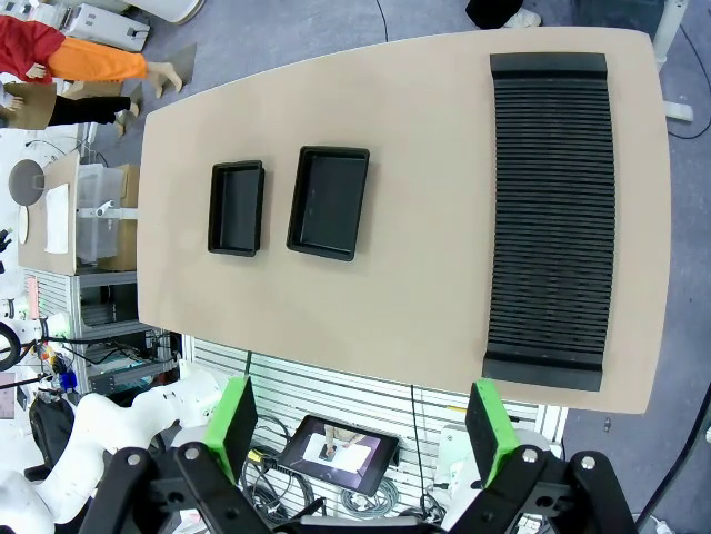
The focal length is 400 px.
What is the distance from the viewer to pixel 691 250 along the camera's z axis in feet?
3.50

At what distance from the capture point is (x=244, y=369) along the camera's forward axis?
3.291 ft

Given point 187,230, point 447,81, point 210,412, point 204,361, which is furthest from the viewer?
point 204,361

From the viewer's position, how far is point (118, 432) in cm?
74.1

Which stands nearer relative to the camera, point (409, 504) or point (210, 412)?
point (409, 504)

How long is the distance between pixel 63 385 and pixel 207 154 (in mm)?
1577

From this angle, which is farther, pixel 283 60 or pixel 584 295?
pixel 283 60

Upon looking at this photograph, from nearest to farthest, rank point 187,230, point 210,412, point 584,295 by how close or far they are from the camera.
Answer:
point 584,295, point 187,230, point 210,412

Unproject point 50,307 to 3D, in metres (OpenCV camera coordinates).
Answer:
(-1.669, 0.164, 1.727)

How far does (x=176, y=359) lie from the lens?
2198 millimetres

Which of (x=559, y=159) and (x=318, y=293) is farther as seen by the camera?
(x=318, y=293)

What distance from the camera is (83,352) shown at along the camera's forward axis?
5.469 ft

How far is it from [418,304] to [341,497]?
0.57m

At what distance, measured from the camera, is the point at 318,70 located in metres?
0.70

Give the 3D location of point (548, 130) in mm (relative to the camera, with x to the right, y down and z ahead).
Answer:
(281, -214, 505)

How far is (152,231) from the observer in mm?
963

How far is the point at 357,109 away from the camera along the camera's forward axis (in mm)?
667

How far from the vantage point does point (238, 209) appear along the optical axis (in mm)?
807

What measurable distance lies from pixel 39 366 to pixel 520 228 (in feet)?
8.33

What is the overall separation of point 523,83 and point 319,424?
81.8 centimetres

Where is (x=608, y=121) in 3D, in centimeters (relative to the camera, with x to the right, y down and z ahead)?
(36.5, -22.4, 46.0)

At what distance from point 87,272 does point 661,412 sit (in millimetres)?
2831

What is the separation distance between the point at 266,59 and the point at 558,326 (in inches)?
75.33
